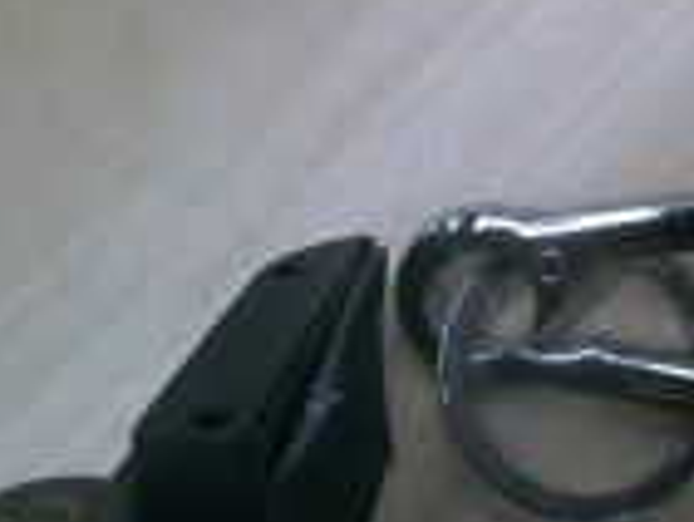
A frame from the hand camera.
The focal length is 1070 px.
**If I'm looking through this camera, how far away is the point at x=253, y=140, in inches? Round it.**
5 inches

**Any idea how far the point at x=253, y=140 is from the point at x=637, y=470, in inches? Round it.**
2 inches

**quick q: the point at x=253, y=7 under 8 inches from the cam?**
yes

